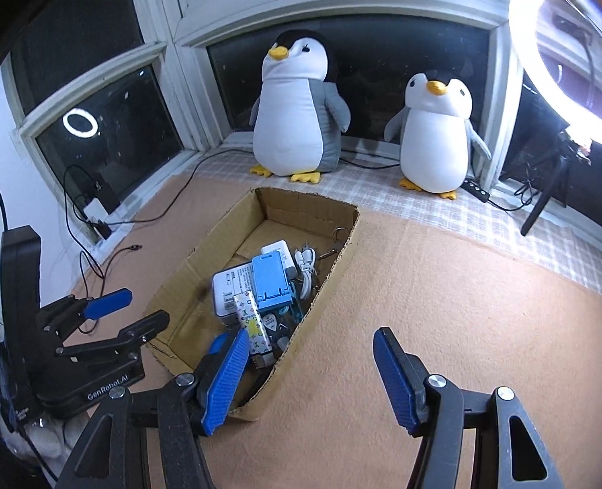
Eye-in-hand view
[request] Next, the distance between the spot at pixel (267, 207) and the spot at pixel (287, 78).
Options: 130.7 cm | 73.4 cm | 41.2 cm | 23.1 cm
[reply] 23.1 cm
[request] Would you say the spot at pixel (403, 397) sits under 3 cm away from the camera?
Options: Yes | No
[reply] No
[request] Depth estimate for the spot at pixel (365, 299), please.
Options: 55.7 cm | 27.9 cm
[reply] 27.9 cm
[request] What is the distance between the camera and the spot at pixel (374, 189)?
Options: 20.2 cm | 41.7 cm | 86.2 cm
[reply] 41.7 cm
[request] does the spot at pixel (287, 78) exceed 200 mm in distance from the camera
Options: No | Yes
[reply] Yes
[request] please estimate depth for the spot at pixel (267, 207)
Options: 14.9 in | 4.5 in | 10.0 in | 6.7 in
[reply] 14.9 in
